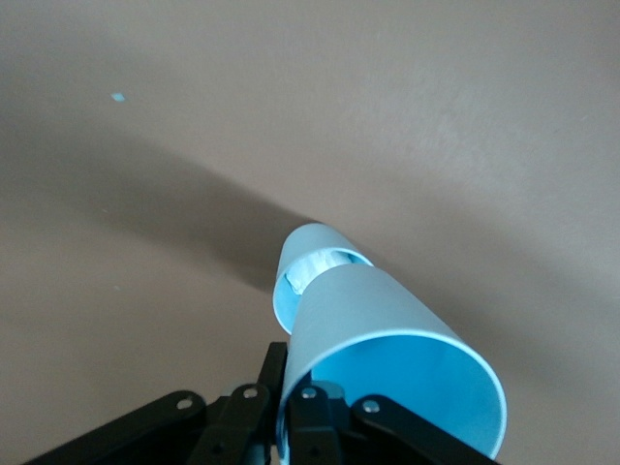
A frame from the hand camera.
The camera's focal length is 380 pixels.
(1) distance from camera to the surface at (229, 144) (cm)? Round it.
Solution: The depth is 29 cm.
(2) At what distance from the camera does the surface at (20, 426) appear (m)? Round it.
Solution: Roughly 0.36 m from the viewpoint.
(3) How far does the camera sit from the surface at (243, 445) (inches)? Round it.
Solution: Somewhere near 3 in.
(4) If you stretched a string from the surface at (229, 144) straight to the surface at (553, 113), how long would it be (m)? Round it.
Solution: Estimated: 0.27 m.
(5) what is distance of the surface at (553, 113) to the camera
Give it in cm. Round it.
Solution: 31 cm or so.
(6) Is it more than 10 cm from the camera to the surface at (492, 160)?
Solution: Yep.
